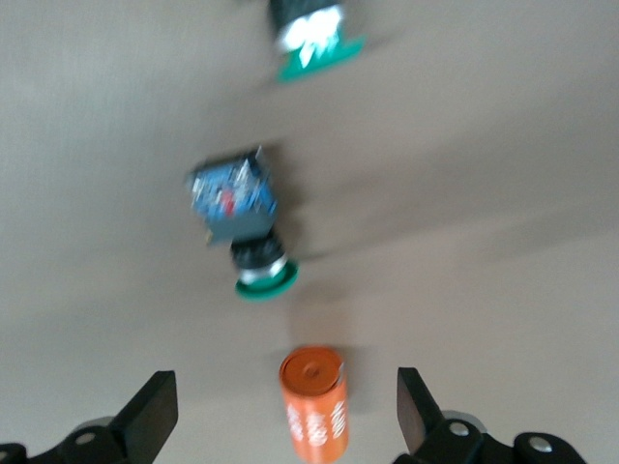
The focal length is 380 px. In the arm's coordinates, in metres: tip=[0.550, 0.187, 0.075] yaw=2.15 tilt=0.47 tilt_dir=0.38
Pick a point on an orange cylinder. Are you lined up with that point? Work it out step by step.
Orange cylinder: pixel (312, 376)
Where the gripper would land: (308, 266)
Error right in the image ~ 0.003 m
Error up in the image ~ -0.074 m
Image right, in the arm's axes = (cos(yaw), sin(yaw)) = (cos(2.15), sin(2.15)) = (-0.547, 0.837)
Image up, in the arm's axes = (-sin(yaw), cos(yaw)) = (-0.837, -0.547)
Move = error right * image right + error up * image up = 0.003 * (-0.547, 0.837) + (-0.074) * (-0.837, -0.547) = (0.060, 0.043) m
New position = tip + move = (0.550, 0.187) + (0.060, 0.043) = (0.610, 0.230) m
Length of the move = sqrt(0.060**2 + 0.043**2) = 0.074 m
Lined up (within 0.02 m)? 0.074 >= 0.02, so no
